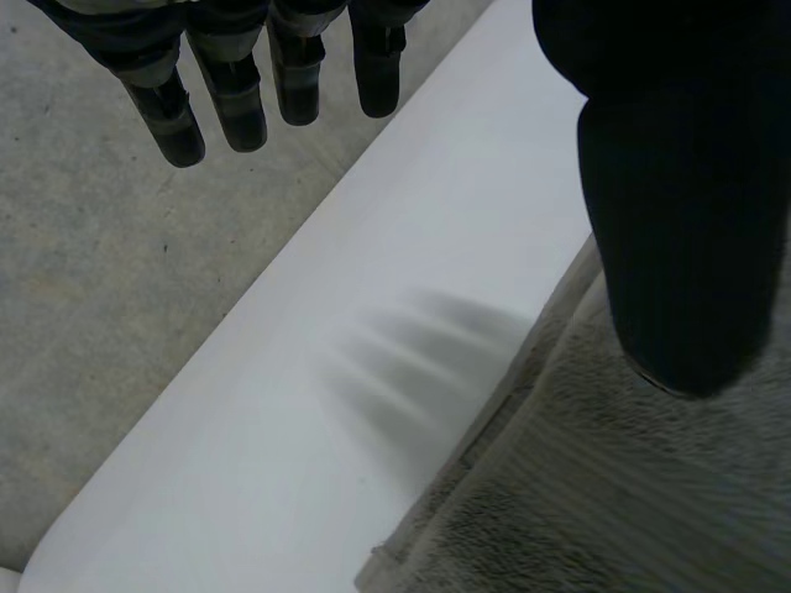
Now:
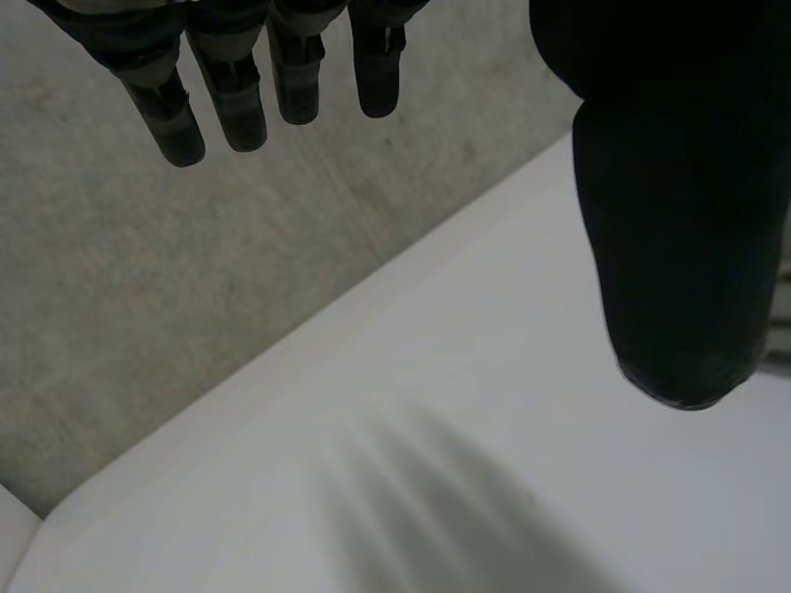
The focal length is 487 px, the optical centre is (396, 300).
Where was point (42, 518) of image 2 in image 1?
[20, 570]
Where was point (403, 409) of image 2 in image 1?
[442, 349]
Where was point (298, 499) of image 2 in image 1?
[336, 504]
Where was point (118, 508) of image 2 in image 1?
[104, 546]
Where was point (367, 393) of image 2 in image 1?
[380, 337]
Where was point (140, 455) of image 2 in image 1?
[114, 471]
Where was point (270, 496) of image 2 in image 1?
[294, 504]
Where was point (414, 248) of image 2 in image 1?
[373, 151]
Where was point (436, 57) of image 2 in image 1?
out of view
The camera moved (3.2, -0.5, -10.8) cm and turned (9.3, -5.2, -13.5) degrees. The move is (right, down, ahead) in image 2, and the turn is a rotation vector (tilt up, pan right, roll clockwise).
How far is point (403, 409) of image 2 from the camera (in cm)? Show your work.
Same point in image 1: (442, 349)
Lens distortion: small
With the camera's turn undone = (442, 349) rotated by (-9.3, 5.2, 13.5) degrees = (466, 447)
Shift in x = 466 - 403 = 63 px
Pixels from centre = 466 - 396 = 70 px
Depth = (focal length * move right - pixels from centre * move ahead) / shift = (487 * 3.2 - 70 * (-10.8)) / 63 = (1558.4 - (-756)) / 63 = 2314.4 / 63 = 36.7 cm
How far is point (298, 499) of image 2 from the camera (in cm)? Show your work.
Same point in image 1: (336, 504)
Lens distortion: small
With the camera's turn undone = (336, 504) rotated by (-9.3, 5.2, 13.5) degrees = (318, 584)
Shift in y = 584 - 499 = 85 px
Pixels from centre = 584 - 300 = 284 px
Depth = (focal length * move down - pixels from centre * move ahead) / shift = (487 * (-0.5) - 284 * (-10.8)) / 85 = (-243.5 - (-3067.2)) / 85 = 2823.7 / 85 = 33.2 cm
